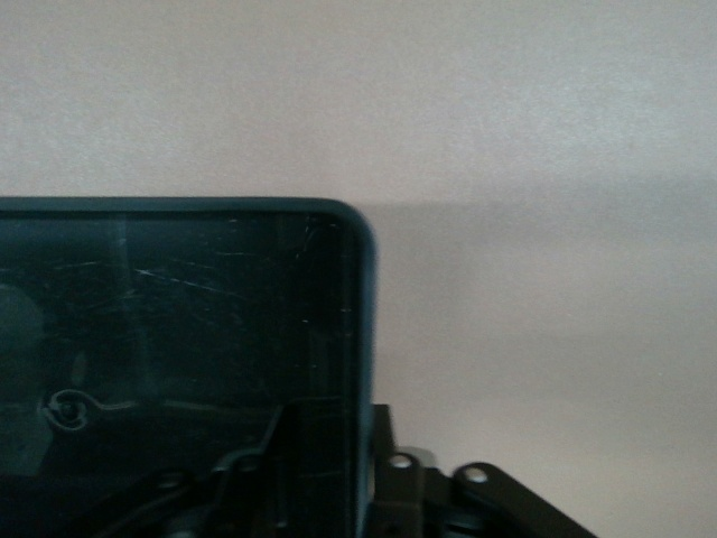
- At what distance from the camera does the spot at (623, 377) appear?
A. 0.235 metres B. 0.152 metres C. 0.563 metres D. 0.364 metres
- A
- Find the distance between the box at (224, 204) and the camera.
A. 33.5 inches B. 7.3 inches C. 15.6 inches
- B
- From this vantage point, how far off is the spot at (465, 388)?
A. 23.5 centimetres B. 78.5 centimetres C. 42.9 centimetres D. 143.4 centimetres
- A
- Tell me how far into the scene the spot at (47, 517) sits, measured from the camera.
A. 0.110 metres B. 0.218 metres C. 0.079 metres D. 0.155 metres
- B
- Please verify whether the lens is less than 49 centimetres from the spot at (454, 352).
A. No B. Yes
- B
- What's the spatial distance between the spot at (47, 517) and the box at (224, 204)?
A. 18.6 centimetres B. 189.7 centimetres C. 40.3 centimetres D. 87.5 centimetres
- A
